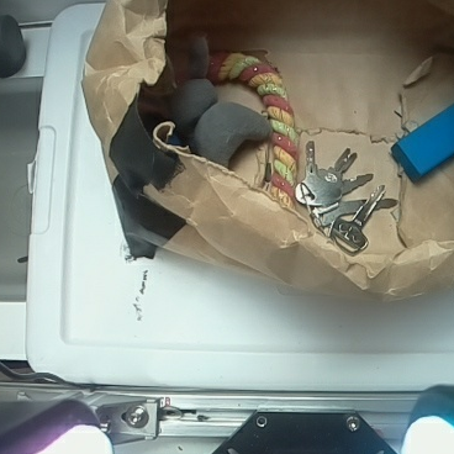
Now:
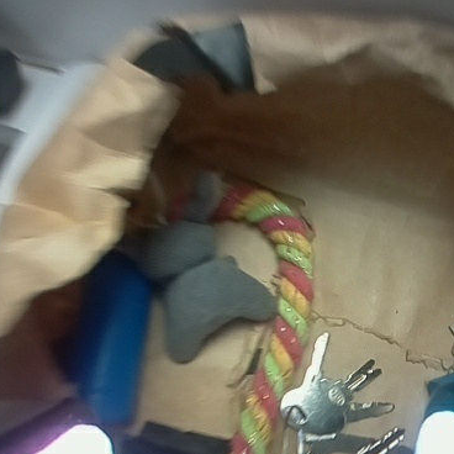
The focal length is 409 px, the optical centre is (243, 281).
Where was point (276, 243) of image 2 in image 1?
[256, 86]
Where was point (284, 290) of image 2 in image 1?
[272, 113]
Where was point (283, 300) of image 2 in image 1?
[273, 120]
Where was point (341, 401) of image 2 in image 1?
[335, 181]
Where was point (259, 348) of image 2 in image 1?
[268, 162]
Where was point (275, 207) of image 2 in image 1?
[248, 60]
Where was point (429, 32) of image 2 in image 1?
out of view
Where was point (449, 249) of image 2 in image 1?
[379, 58]
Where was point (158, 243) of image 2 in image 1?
[178, 100]
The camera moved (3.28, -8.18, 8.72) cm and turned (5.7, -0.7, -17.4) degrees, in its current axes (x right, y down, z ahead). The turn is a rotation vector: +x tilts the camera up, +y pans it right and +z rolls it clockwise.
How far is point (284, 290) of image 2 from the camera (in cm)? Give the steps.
Same point in image 1: (272, 113)
Lens distortion: small
Corrected for the turn = (272, 113) rotated by (-5.7, 0.7, 17.4) degrees = (317, 174)
Disparity in y = 174 − 290 = -116 px
Pixels from centre = 174 − 281 = -107 px
Depth = (focal length × move down − pixels from centre × move ahead) ÷ disparity = (409 × (-8.18) − (-107) × 8.72) ÷ (-116) = (-3345.62 − (-933.04)) ÷ (-116) = -2412.58 ÷ (-116) = 20.8 cm
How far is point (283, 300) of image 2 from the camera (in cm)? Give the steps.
Same point in image 1: (273, 120)
Lens distortion: small
Corrected for the turn = (273, 120) rotated by (-5.7, 0.7, 17.4) degrees = (316, 181)
Disparity in y = 181 − 300 = -119 px
Pixels from centre = 181 − 281 = -100 px
Depth = (focal length × move down − pixels from centre × move ahead) ÷ disparity = (409 × (-8.18) − (-100) × 8.72) ÷ (-119) = (-3345.62 − (-872)) ÷ (-119) = -2473.62 ÷ (-119) = 20.8 cm
